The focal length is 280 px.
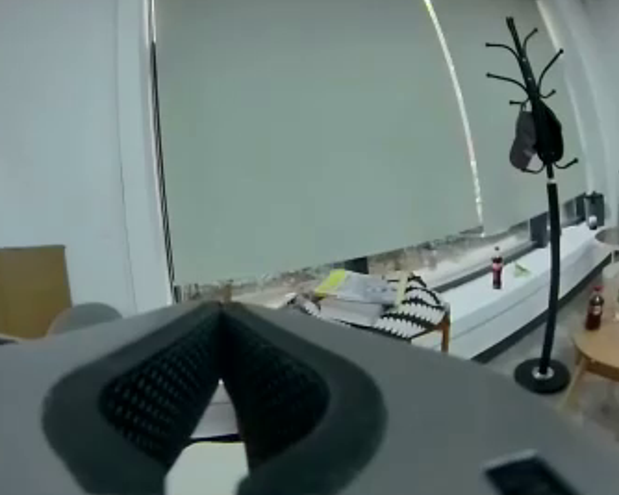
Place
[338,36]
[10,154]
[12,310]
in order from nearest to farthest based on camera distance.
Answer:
[10,154] → [12,310] → [338,36]

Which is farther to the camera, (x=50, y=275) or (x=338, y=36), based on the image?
(x=338, y=36)

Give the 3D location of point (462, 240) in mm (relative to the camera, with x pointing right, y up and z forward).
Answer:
(950, 13, 1773)

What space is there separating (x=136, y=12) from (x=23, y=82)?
23.43 inches

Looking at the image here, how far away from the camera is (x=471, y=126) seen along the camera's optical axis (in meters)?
1.584

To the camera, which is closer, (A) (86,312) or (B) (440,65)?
(A) (86,312)

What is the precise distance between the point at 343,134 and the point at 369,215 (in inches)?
16.14

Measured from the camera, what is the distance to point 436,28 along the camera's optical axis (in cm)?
143.2

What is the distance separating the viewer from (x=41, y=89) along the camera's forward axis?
65.0 cm

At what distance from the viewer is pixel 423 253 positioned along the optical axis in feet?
5.641

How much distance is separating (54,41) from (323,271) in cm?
167.9

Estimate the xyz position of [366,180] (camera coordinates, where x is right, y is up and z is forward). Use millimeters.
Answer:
(280, 311, 1370)

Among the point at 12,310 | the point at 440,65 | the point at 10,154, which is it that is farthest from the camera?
the point at 440,65

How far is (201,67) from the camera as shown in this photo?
1021mm

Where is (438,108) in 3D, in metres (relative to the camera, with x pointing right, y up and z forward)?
(0.771, 0.731, 1.480)

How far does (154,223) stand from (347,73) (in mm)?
1168

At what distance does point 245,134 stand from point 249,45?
456 mm

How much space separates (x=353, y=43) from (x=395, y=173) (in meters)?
0.711

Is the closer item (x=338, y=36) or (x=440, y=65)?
(x=338, y=36)

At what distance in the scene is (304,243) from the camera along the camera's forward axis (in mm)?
1310

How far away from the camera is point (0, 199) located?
0.668 metres

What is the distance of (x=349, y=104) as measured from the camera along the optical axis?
1286 mm

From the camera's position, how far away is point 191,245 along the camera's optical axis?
114.7 centimetres
